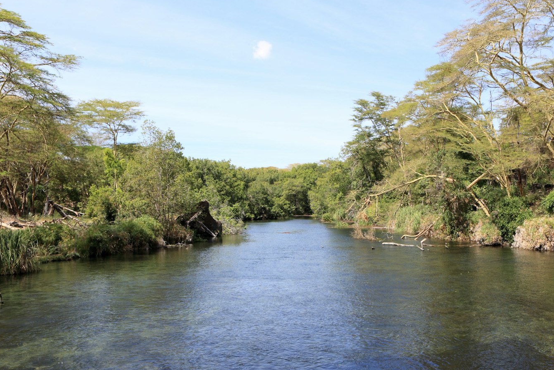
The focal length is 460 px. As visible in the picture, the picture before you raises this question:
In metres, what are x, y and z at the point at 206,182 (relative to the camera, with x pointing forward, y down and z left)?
(55.59, -0.22, 8.34)

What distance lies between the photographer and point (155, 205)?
3088cm

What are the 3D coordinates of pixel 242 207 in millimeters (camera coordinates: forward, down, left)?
(64046, 3269, 4666)

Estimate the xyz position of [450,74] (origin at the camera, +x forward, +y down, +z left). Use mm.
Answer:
(32742, -8001, -12651)

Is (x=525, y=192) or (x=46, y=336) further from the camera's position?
(x=525, y=192)

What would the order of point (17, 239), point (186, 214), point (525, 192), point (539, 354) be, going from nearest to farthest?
point (539, 354)
point (17, 239)
point (525, 192)
point (186, 214)

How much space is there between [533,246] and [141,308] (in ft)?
66.4

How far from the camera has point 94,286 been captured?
1622cm

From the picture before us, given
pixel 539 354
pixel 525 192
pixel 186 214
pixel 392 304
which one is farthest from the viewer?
pixel 186 214

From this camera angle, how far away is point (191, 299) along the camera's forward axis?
14069mm

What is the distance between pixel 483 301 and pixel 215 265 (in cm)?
1244

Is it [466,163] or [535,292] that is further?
[466,163]

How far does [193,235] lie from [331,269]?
1739cm

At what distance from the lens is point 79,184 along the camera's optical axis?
127 feet

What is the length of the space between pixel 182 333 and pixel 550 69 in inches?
1220

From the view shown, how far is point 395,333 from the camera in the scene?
989 centimetres

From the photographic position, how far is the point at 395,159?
161 feet

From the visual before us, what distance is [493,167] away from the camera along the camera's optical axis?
1046 inches

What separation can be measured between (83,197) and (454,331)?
111 ft

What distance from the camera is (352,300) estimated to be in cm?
1336

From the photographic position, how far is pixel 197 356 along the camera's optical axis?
28.8 ft

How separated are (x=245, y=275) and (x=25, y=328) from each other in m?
8.65

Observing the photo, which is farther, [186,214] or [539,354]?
[186,214]
